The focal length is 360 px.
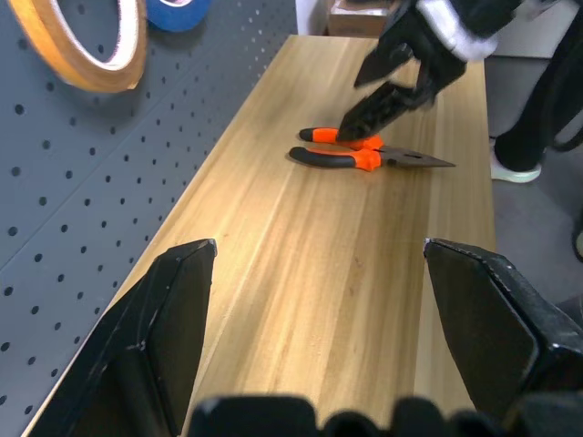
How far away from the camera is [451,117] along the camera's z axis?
413 mm

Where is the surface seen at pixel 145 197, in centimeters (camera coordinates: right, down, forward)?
(-12.5, -2.0, 30.9)

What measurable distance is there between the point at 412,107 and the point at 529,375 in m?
0.247

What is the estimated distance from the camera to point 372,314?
268 mm

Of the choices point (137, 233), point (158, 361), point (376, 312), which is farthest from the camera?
point (137, 233)

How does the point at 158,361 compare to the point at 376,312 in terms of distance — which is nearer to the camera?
the point at 158,361

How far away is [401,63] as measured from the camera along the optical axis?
25.2cm

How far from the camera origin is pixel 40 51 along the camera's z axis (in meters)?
0.186

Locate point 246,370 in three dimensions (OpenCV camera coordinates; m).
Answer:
(-0.031, 0.105, 0.249)

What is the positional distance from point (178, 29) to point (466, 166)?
296 mm

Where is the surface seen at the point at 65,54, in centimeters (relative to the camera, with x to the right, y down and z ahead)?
(-12.0, -8.8, 18.8)

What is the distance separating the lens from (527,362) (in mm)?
63

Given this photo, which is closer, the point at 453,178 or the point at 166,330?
the point at 166,330

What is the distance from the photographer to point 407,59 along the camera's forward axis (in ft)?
0.801

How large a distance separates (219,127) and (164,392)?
375mm

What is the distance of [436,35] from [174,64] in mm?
214

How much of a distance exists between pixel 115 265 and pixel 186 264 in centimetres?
23.9

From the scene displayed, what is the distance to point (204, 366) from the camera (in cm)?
25.3

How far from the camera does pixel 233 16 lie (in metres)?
0.397

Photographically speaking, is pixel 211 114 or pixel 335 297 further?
pixel 211 114

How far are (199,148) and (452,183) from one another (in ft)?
0.842

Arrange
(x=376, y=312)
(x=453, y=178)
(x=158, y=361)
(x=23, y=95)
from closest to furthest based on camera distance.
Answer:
(x=158, y=361)
(x=23, y=95)
(x=376, y=312)
(x=453, y=178)

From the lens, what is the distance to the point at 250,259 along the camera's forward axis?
1.006 feet
